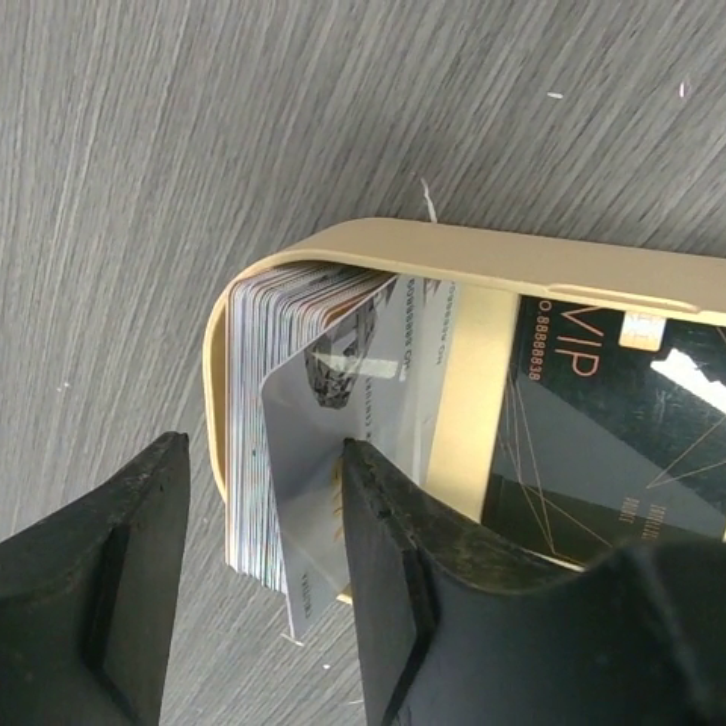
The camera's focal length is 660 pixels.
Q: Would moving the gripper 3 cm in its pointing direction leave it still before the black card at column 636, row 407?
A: no
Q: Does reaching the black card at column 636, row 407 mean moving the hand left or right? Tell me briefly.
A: Right, judging by the image.
